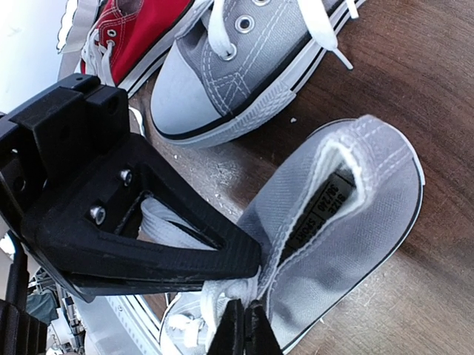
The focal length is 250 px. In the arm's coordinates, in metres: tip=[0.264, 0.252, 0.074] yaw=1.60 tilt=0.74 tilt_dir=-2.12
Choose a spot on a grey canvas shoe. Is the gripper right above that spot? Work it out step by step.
Grey canvas shoe: pixel (241, 61)
Spot straight below the gripper: (271, 291)
Gap right in the image ≈ -0.013 m
Gap up in the image ≈ 0.107 m
Image right, in the arm's axes = (cos(yaw), sin(yaw)) = (cos(1.60), sin(1.60)) = (-0.029, 1.000)
Image up, in the arm's axes = (-sin(yaw), cos(yaw)) = (-1.000, -0.029)
Move = gap right · image right + gap up · image up = -0.013 · (-0.029, 1.000) + 0.107 · (-1.000, -0.029) = (-0.107, -0.016) m
Goal = tip + move = (0.264, 0.252) + (-0.107, -0.016) = (0.157, 0.236) m
Distance to move = √((-0.107)² + (-0.016)²) = 0.108 m
Lined up (within 0.02 m)? 0.108 ≥ 0.02, so no
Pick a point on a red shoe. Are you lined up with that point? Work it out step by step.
Red shoe: pixel (130, 38)
Spot straight below the gripper: (271, 291)
Gap right in the image ≈ -0.134 m
Gap up in the image ≈ 0.174 m
Image right, in the arm's axes = (cos(yaw), sin(yaw)) = (cos(1.60), sin(1.60)) = (-0.029, 1.000)
Image up, in the arm's axes = (-sin(yaw), cos(yaw)) = (-1.000, -0.029)
Move = gap right · image right + gap up · image up = -0.134 · (-0.029, 1.000) + 0.174 · (-1.000, -0.029) = (-0.170, -0.139) m
Goal = tip + move = (0.264, 0.252) + (-0.170, -0.139) = (0.094, 0.113) m
Distance to move = √((-0.170)² + (-0.139)²) = 0.220 m
Lined up (within 0.02 m)? 0.220 ≥ 0.02, so no
